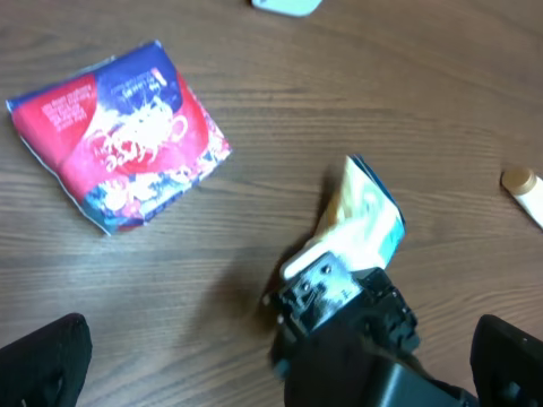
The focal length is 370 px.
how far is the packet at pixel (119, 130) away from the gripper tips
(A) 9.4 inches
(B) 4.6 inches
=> (A) 9.4 inches
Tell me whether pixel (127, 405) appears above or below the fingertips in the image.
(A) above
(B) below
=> (B) below
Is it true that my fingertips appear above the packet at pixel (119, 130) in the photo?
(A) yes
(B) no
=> (B) no
